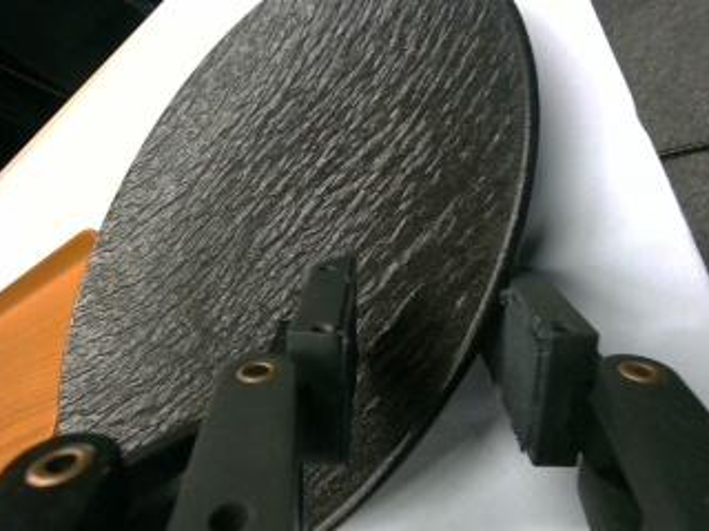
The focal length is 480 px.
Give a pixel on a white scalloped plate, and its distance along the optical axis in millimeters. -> no white scalloped plate visible
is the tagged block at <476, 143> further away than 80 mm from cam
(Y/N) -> not found
